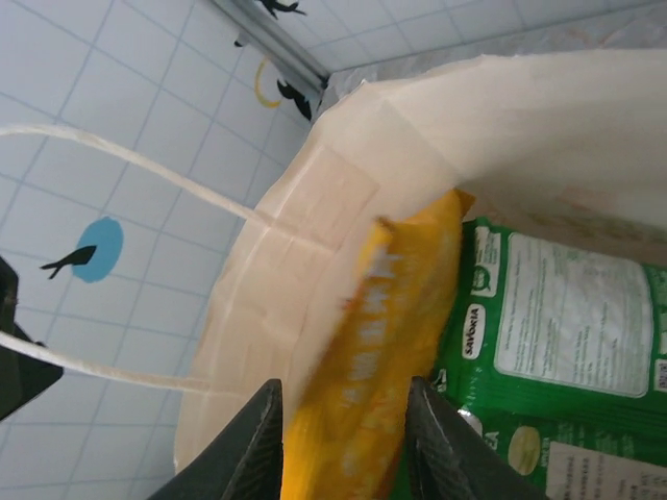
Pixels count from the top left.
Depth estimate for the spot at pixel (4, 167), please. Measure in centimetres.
43.1 centimetres

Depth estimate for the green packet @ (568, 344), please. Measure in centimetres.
15.9 centimetres

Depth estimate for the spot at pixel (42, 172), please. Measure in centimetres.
45.4 centimetres

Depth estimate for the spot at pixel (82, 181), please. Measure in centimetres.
48.3 centimetres

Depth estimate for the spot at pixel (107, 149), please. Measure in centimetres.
49.3 centimetres

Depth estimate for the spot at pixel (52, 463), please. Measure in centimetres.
50.9 centimetres

